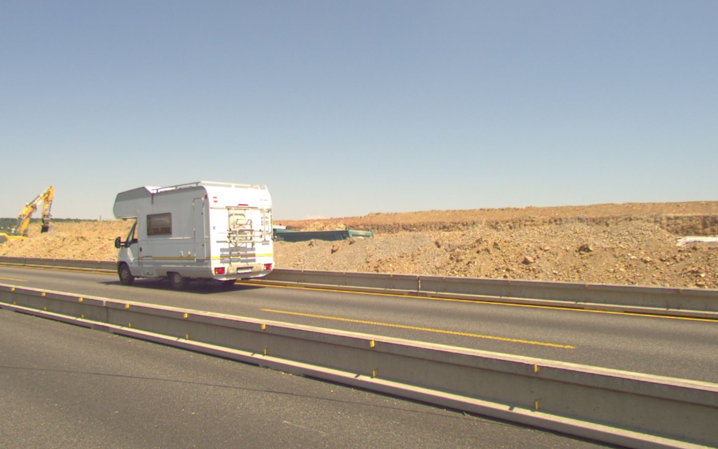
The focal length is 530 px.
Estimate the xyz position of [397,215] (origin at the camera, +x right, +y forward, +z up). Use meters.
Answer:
(3.46, 49.02, 0.80)

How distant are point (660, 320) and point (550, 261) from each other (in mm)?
7938

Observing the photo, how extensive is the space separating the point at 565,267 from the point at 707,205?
24.5 m

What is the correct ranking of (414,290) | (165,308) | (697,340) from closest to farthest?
(697,340) < (165,308) < (414,290)

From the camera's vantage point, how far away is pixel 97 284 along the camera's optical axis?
55.3 feet

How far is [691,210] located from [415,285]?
97.7ft

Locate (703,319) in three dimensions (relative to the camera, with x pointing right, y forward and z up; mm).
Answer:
(5726, 9465, -1547)

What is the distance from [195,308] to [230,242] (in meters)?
2.35

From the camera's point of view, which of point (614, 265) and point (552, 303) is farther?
point (614, 265)

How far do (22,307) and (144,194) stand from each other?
553 cm

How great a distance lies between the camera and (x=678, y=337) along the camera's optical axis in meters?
7.55

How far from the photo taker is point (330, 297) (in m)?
12.7

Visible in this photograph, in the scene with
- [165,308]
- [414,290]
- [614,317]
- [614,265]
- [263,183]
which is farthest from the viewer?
[614,265]

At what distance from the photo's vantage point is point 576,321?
923 cm

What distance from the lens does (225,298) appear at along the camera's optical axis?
41.8ft

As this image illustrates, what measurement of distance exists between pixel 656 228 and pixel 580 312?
29.0m

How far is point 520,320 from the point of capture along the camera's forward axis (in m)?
9.27

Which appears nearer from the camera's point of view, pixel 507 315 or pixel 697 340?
pixel 697 340

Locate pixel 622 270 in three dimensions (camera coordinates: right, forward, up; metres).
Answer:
(7.36, 15.71, -1.28)

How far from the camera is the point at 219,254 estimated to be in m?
12.9

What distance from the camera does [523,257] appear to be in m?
17.7

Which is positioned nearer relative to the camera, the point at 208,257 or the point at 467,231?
the point at 208,257

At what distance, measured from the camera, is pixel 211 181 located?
13185 mm
